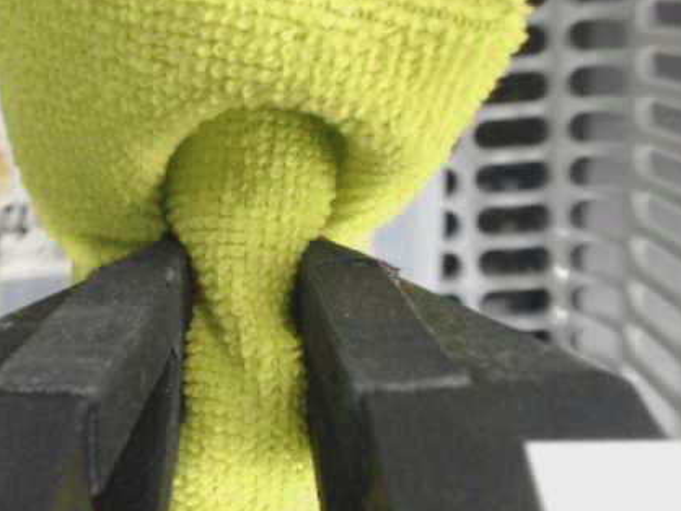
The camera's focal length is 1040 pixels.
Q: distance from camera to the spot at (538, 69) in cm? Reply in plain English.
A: Roughly 32.0 cm.
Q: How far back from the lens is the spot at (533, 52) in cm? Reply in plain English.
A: It's about 32.0 cm away.
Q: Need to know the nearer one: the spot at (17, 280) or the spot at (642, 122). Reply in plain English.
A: Pretty sure it's the spot at (17, 280).
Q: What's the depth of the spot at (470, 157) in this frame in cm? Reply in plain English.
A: About 32.6 cm.
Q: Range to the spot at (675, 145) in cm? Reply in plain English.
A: The camera is 28.5 cm from the spot at (675, 145).
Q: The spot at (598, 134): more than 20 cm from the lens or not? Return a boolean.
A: True
